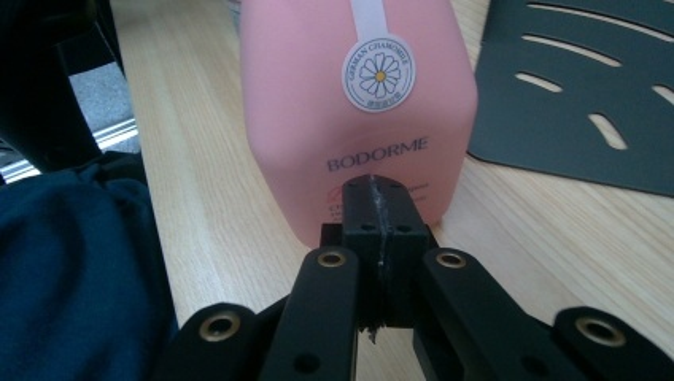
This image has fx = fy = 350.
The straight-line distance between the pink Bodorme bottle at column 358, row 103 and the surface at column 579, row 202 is 118 millimeters.
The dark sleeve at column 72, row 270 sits 173 millimeters from the camera.
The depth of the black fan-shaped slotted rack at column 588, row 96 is 181 millimeters.
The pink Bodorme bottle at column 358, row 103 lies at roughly 88 millimeters from the camera.
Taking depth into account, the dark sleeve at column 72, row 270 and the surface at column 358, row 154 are 168 millimeters apart.
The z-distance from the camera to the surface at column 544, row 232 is 141 millimeters.
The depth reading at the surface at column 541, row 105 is 181 millimeters.
